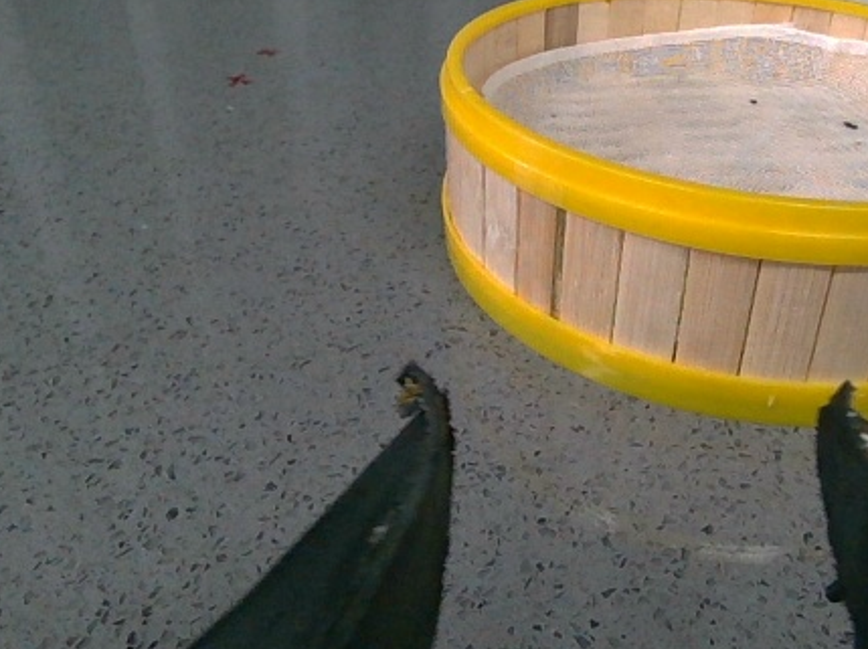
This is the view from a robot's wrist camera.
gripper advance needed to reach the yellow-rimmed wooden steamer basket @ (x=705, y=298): 9.3 cm
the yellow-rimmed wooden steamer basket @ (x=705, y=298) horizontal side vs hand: right
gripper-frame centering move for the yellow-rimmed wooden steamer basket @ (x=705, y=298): right by 2.9 cm, down by 4.0 cm
